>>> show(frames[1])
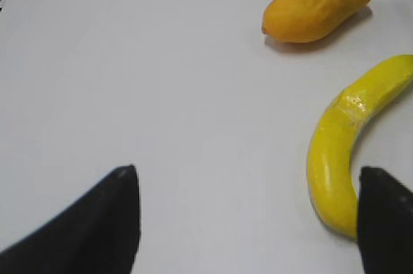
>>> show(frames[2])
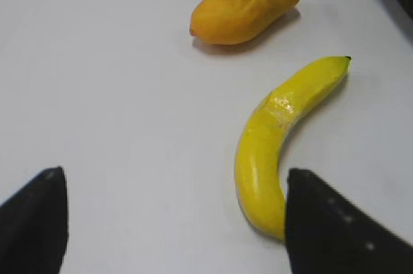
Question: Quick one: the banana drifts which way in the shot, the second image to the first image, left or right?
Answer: right

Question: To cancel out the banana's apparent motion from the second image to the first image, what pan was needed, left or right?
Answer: right

